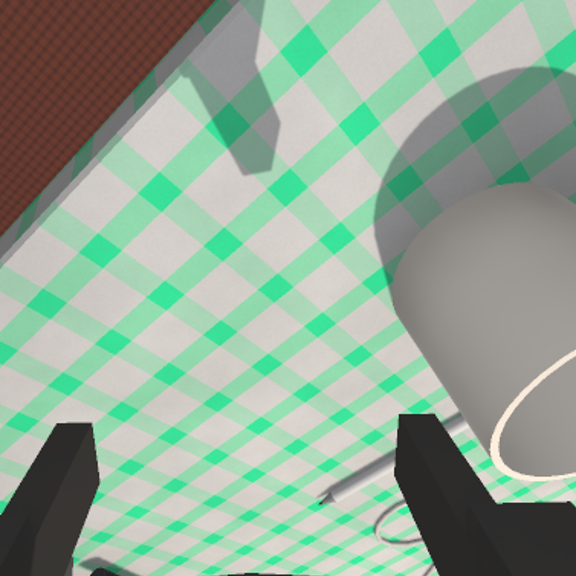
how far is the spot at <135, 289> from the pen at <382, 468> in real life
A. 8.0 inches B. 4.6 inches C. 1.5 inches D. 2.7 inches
A.
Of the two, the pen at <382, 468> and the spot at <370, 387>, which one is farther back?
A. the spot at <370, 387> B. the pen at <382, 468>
B.
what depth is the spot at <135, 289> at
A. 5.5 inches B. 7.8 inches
B.
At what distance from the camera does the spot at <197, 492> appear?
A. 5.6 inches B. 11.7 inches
B.
